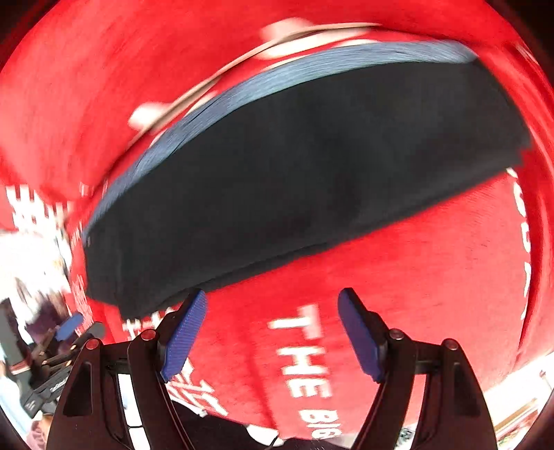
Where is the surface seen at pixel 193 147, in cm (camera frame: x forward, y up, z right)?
(19.8, 9.1, -8.2)

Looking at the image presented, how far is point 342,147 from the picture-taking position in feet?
0.468

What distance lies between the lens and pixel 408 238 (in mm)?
134

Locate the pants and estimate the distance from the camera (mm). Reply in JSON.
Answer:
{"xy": [294, 180], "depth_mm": 156}

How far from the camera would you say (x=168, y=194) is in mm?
212

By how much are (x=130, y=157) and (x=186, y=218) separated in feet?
0.666

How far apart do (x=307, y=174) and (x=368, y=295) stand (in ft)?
0.334

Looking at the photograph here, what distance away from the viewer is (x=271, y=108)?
16.1 cm

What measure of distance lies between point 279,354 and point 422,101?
26.0 centimetres

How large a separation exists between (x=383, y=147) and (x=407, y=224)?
0.059 metres

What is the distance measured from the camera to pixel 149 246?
0.747 ft

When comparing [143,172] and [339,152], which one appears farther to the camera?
[143,172]

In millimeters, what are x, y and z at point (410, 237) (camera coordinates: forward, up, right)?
(133, -1, 100)

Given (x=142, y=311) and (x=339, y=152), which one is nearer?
(x=339, y=152)

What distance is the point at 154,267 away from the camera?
8.86 inches

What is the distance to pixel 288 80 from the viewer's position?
0.154m

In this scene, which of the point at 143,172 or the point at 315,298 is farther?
the point at 143,172

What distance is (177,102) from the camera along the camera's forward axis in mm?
228
